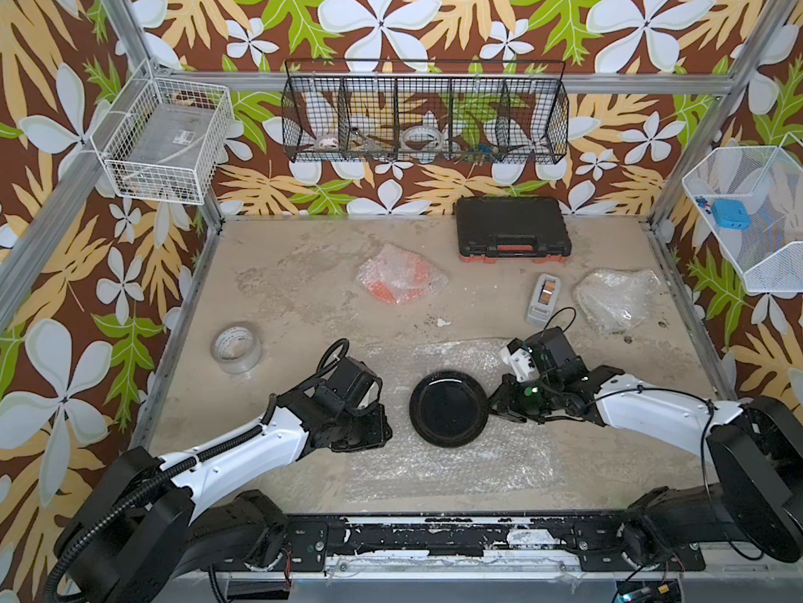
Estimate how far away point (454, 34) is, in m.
0.885
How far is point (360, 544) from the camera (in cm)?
76.2
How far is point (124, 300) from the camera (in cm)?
87.8
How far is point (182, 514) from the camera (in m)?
0.418
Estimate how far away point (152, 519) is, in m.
0.416
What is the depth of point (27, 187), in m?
0.650
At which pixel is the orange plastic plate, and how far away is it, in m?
(400, 279), 1.038 m
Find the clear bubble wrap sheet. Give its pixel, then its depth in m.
(394, 274), 1.053 m
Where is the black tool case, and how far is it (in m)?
(489, 228), 1.176 m
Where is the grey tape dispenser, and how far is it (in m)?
(544, 300), 1.020 m
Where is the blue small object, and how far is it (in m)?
(729, 213), 0.872 m
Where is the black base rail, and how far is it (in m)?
(367, 542), 0.764 m
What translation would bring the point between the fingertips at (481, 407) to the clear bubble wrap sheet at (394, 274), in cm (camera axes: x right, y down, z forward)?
-17.1, -24.7, 18.3
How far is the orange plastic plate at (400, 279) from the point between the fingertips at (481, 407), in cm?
32.9
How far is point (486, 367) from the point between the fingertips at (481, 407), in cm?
9.9
